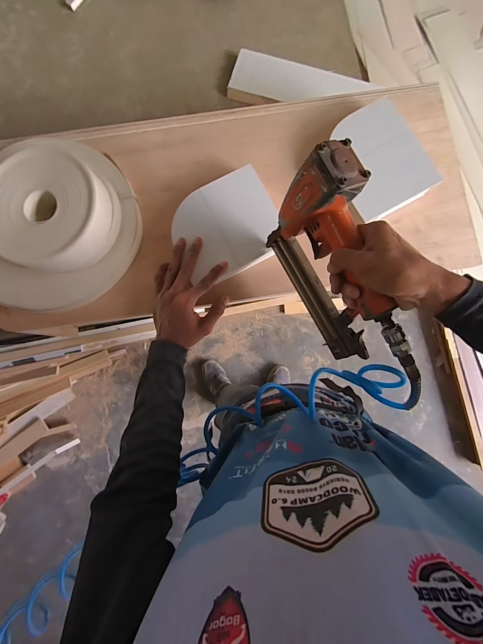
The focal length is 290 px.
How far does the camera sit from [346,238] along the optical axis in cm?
33.4

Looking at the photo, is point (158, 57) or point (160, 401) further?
point (158, 57)

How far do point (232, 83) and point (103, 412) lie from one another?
1380 mm

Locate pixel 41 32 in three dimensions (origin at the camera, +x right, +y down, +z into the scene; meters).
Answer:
(-0.487, -0.704, 0.696)

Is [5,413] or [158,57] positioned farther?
[5,413]

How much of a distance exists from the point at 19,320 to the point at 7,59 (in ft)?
2.232

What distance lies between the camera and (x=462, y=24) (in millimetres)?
1468

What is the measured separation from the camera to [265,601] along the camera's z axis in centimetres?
20.7

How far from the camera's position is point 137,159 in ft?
1.635

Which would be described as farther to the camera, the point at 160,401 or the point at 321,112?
the point at 321,112

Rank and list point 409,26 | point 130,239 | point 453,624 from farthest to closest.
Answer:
point 409,26, point 130,239, point 453,624

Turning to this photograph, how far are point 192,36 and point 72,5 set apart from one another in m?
0.300

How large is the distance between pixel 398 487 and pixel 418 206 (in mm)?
455

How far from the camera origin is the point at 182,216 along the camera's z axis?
1.533ft

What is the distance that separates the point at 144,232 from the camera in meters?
0.495

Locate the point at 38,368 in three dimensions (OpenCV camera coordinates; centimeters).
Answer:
(-91.0, 20.8, 128.4)

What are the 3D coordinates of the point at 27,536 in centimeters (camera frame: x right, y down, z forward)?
(-97.2, 97.2, 130.0)

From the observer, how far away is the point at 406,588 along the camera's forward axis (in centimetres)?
19.2

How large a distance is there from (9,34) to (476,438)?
2.118 m

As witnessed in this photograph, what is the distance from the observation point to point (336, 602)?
0.634 ft

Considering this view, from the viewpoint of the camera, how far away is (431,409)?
1364 millimetres

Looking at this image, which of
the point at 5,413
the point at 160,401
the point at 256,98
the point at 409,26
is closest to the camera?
the point at 160,401

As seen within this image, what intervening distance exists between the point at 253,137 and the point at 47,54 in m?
0.615
